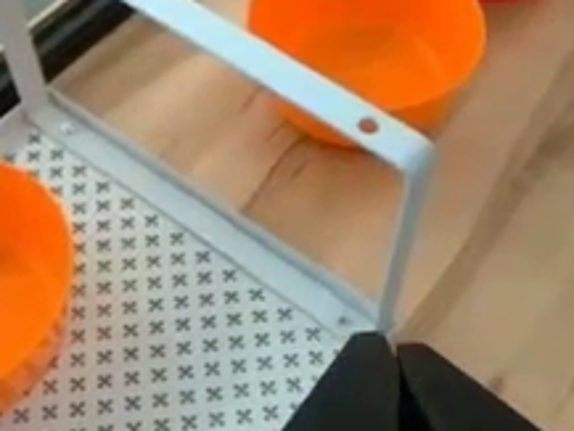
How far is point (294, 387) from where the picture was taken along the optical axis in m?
0.364

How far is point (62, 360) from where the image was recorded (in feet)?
1.213

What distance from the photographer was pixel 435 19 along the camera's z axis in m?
0.459

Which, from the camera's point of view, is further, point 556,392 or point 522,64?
point 522,64

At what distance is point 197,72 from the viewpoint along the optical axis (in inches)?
18.35

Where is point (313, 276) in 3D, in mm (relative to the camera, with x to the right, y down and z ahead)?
(12, 28, 391)

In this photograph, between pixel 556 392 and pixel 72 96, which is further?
pixel 72 96

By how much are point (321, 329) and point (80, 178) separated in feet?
0.463

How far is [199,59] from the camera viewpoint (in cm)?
47.1

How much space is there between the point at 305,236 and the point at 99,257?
9.6cm

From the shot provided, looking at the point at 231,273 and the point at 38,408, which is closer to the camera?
the point at 38,408

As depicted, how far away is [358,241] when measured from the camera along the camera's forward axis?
40.8cm

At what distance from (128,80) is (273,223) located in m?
0.119

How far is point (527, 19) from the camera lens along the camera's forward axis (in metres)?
0.493

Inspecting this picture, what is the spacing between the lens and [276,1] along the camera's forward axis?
44.8cm

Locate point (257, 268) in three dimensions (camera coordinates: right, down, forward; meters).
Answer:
(-0.013, 0.024, 0.394)

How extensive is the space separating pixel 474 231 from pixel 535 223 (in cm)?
3.1

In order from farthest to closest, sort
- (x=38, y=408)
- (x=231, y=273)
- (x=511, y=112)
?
(x=511, y=112), (x=231, y=273), (x=38, y=408)

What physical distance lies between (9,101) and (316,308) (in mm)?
191

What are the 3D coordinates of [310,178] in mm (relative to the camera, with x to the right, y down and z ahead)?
(12, -18, 428)

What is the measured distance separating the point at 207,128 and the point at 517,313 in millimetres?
181

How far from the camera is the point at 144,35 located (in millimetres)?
480

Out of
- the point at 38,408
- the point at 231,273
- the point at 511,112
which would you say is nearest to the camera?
the point at 38,408
